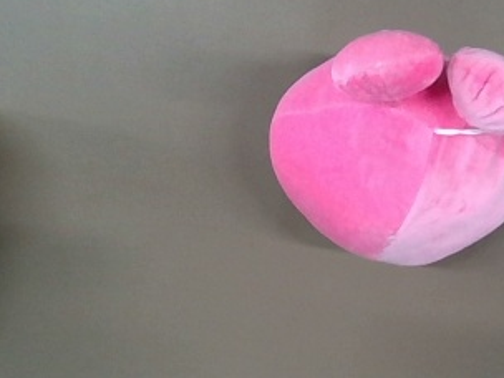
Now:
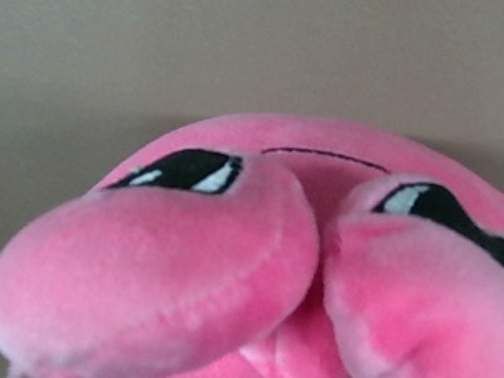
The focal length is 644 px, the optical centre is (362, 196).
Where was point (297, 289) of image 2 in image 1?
[433, 76]
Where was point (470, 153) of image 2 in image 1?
hidden
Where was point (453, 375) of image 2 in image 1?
[482, 99]
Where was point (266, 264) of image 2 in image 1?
[427, 64]
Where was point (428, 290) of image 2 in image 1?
[476, 77]
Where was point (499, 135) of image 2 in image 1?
hidden
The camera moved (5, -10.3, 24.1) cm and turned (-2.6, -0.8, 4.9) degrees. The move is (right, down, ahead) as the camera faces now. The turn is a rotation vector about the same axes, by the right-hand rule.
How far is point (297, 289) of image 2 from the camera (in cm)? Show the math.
Same point in image 1: (433, 76)
Lens distortion: small
Without the rotation = (433, 76) rotated by (2.6, 0.8, -4.9) degrees = (431, 39)
Disparity in y = 39 - 289 = -250 px
Pixels from centre = 39 - 196 = -157 px
Depth = (focal length * move down - pixels from centre * move ahead) / disparity = (644 * (-10.3) - (-157) * 24.1) / (-250) = (-6633.2 - (-3783.7)) / (-250) = -2849.5 / (-250) = 11.4 cm
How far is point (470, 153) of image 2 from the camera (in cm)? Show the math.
Same point in image 1: hidden, so can't triangulate
Depth: about 27.9 cm
